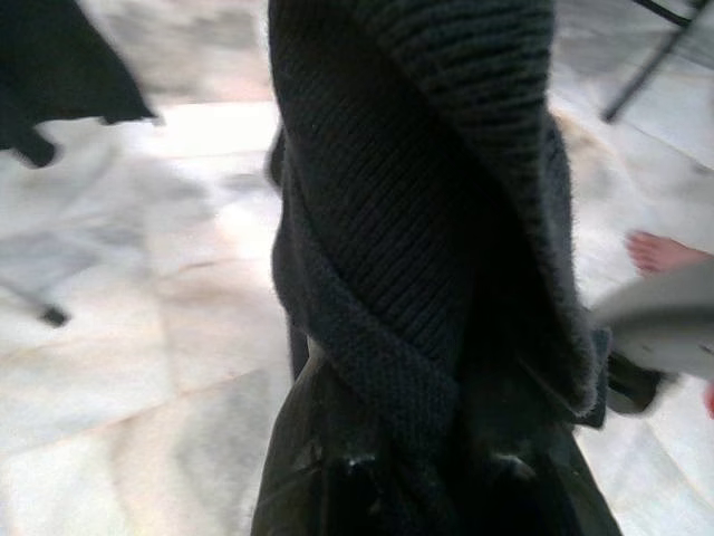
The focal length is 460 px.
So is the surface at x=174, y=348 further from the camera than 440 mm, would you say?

yes

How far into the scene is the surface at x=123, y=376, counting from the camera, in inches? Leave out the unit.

27.8

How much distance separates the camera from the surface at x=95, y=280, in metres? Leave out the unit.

0.766

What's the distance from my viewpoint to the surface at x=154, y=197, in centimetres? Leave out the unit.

81.5

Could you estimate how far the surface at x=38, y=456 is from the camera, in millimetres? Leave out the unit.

656

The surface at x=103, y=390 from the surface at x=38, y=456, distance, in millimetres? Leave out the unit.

118

